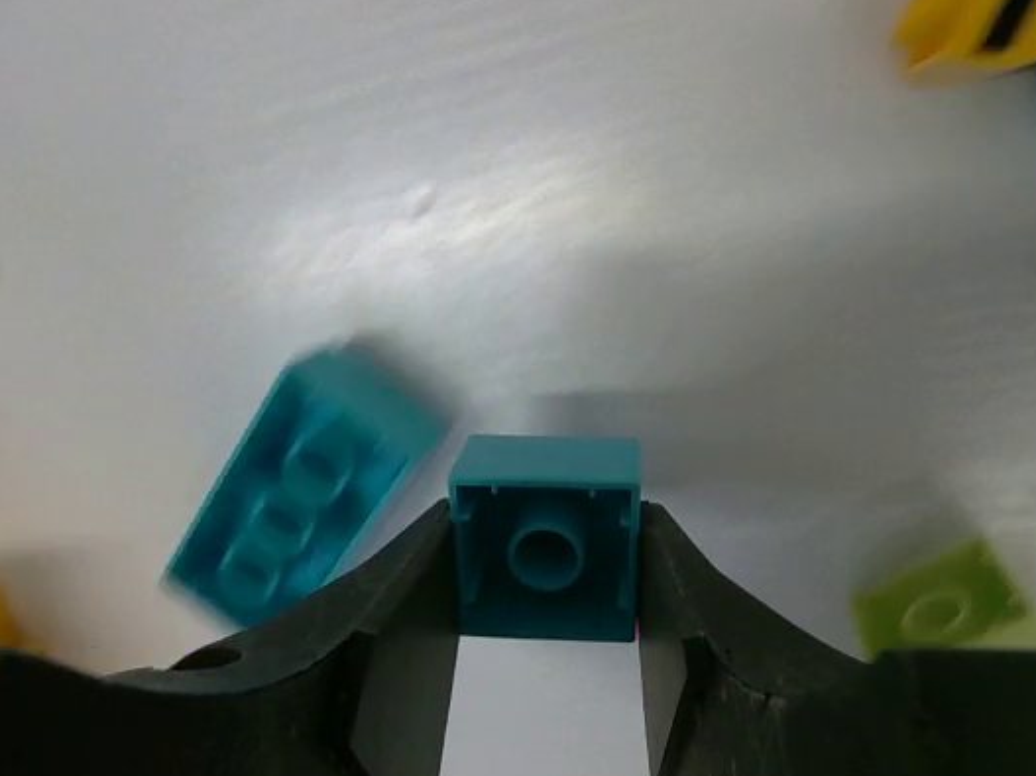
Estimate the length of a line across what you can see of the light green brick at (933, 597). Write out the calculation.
Physical span ≈ 3.1 cm
Edge pixels: (853, 601), (1020, 593)
Span in the image = √((1020 - 853)² + (601 - 593)²) = 167 px
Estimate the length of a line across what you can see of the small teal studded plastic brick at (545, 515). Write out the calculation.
Physical span ≈ 3.6 cm
Edge pixels: (545, 437), (545, 637)
Span in the image = 637 - 437 = 200 px
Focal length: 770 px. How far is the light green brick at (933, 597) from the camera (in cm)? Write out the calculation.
Distance from the camera = focal length · physical span / span in the image = 770 · 3.1 / 167 = 14.3 cm
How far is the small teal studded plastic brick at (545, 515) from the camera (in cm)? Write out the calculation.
Distance from the camera = focal length · physical span / span in the image = 770 · 3.6 / 200 = 13.9 cm
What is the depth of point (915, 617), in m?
0.149
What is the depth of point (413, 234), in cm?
15.5
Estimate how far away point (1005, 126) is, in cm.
13.1
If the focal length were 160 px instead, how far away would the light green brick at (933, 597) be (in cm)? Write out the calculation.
Distance from the camera = focal length · physical span / span in the image = 160 · 3.1 / 167 = 3.0 cm
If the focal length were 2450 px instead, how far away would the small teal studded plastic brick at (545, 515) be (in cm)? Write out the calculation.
Distance from the camera = focal length · physical span / span in the image = 2450 · 3.6 / 200 = 44.1 cm
